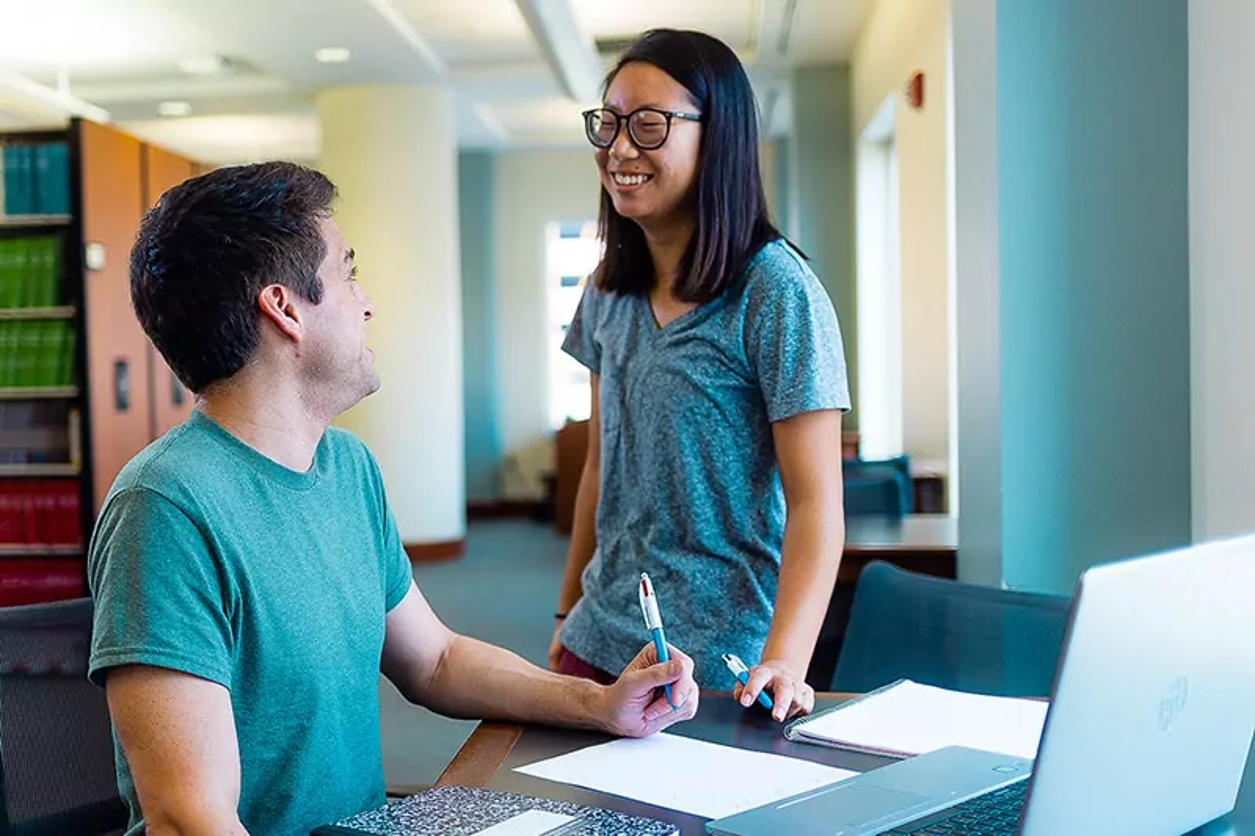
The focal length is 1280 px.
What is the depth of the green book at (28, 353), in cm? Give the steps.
Endpoints: (30, 321), (22, 386)
Actual span ~ 27.1 cm
Span in pixels = sqrt((30 - 22)**2 + (386 - 321)**2) = 65 px
Depth = focal length * actual span / span in pixels = 1280 * 27.1 / 65 = 533.7 cm
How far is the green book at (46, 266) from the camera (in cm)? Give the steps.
Endpoints: (50, 235), (47, 306)
Actual span ~ 29.1 cm
Span in pixels = sqrt((50 - 47)**2 + (306 - 235)**2) = 71 px
Depth = focal length * actual span / span in pixels = 1280 * 29.1 / 71 = 524.6 cm
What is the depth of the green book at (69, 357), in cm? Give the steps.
Endpoints: (70, 321), (67, 385)
Actual span ~ 26.3 cm
Span in pixels = sqrt((70 - 67)**2 + (385 - 321)**2) = 64 px
Depth = focal length * actual span / span in pixels = 1280 * 26.3 / 64 = 526.0 cm
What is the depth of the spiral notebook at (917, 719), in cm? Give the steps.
Endpoints: (785, 727), (1042, 727)
Actual span ~ 26.9 cm
Span in pixels = 1042 - 785 = 257 px
Depth = focal length * actual span / span in pixels = 1280 * 26.9 / 257 = 134.0 cm
